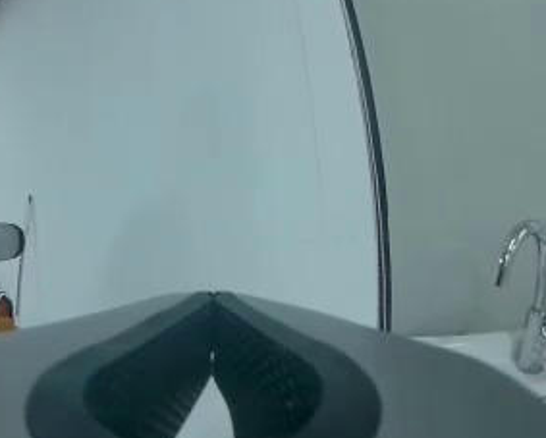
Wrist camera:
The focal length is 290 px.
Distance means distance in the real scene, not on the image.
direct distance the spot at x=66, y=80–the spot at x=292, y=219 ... 97 cm
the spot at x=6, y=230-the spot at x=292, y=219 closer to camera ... the spot at x=6, y=230
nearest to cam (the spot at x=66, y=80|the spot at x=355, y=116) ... the spot at x=355, y=116
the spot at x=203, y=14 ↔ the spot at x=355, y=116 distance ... 47 cm
